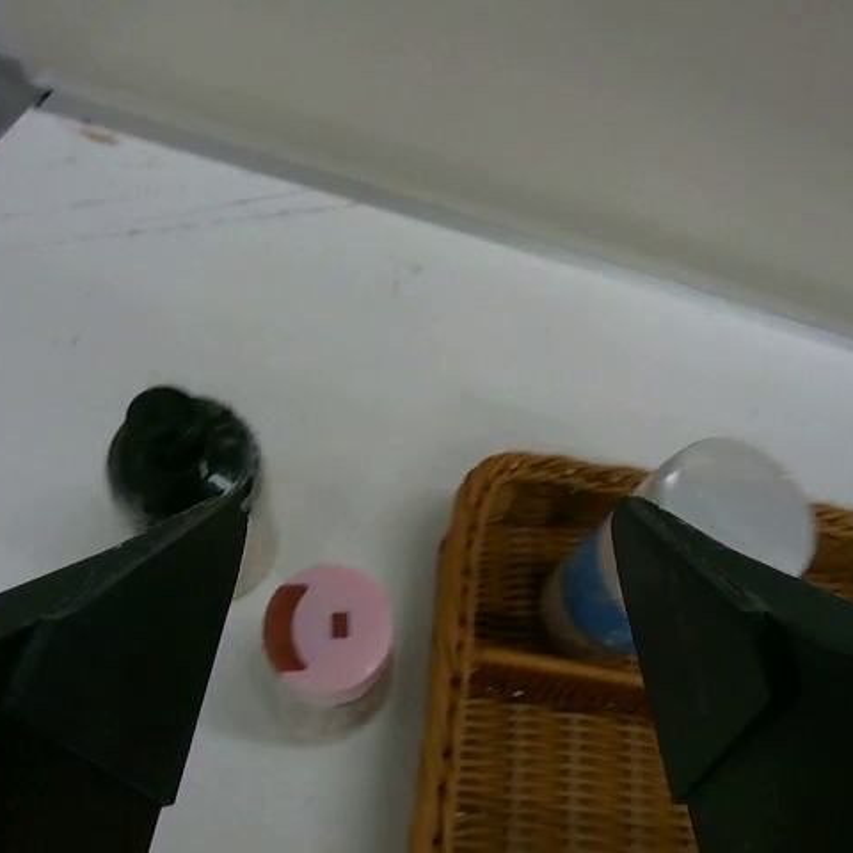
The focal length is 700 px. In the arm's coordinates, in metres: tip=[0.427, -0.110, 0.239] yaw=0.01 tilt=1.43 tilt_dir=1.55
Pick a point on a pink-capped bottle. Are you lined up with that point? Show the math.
Pink-capped bottle: at (327, 622)
Where the gripper would land if lowered vertically: (369, 651)
Offset right in the picture: about -0.015 m
Offset up in the picture: about 0.009 m
Picture right, in the arm's axes = (cos(yaw), sin(yaw)) = (cos(0.01), sin(0.01)) = (1.000, 0.010)
Picture up, in the arm's axes = (-sin(yaw), cos(yaw)) = (-0.010, 1.000)
Move = offset right * picture right + offset up * picture up = -0.015 * (1.000, 0.010) + 0.009 * (-0.010, 1.000) = (-0.015, 0.009) m
Goal = tip + move = (0.427, -0.110) + (-0.015, 0.009) = (0.412, -0.101) m
Length of the move = sqrt((-0.015)^2 + 0.009^2) = 0.017 m
Lined up (within 0.02 m)? 0.017 < 0.02, so yes
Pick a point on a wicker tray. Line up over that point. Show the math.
Wicker tray: at (541, 759)
Where the gripper would land if lowered vertically: (369, 651)
Offset right in the picture: about 0.094 m
Offset up in the picture: about -0.023 m
Picture right, in the arm's axes = (cos(yaw), sin(yaw)) = (cos(0.01), sin(0.01)) = (1.000, 0.010)
Picture up, in the arm's axes = (-sin(yaw), cos(yaw)) = (-0.010, 1.000)
Move = offset right * picture right + offset up * picture up = 0.094 * (1.000, 0.010) + (-0.023) * (-0.010, 1.000) = (0.094, -0.022) m
Goal = tip + move = (0.427, -0.110) + (0.094, -0.022) = (0.521, -0.132) m
Length of the move = sqrt(0.094^2 + (-0.022)^2) = 0.097 m
Lined up before moving (within 0.02 m)? 0.097 >= 0.02, so no
